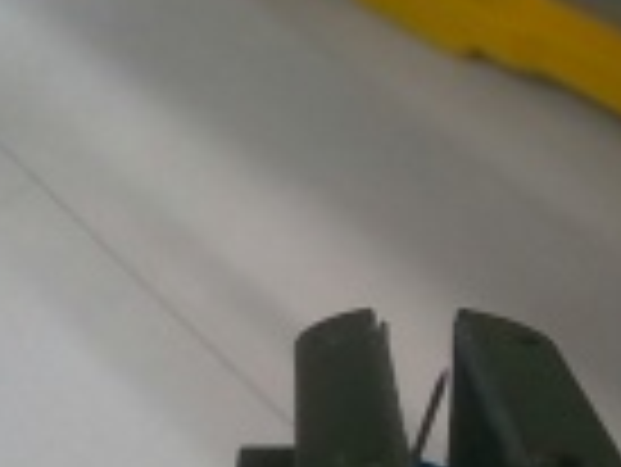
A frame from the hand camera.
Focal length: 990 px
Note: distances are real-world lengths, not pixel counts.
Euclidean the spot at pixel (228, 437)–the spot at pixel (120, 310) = 2.2 inches
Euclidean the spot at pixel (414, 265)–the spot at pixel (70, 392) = 3.8 inches
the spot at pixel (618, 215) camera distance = 10.3 inches
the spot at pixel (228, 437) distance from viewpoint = 9.3 inches
